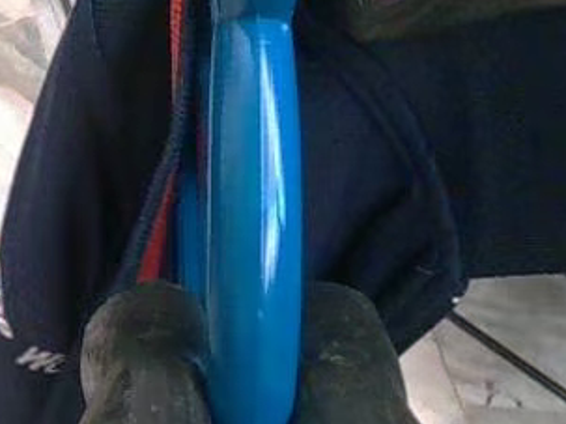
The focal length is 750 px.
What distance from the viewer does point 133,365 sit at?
0.234 feet

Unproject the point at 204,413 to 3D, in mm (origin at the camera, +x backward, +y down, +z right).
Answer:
(-68, 19, -7)

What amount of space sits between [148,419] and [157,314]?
0.018 meters

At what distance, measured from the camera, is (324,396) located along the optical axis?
0.071 m

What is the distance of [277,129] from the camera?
0.076 metres

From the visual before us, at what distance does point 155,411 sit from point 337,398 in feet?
0.056

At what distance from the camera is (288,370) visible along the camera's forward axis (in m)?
0.070

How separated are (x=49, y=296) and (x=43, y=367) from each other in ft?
0.065

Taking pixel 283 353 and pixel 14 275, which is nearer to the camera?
pixel 283 353

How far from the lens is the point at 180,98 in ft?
0.429

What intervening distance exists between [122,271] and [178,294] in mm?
55

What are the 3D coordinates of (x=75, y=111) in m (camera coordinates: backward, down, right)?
(-0.157, -0.021, -0.044)

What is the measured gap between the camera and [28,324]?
0.171m

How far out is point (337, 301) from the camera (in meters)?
0.089

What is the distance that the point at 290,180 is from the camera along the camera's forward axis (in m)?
0.075

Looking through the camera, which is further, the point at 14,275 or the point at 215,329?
the point at 14,275

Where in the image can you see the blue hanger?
[253, 217]
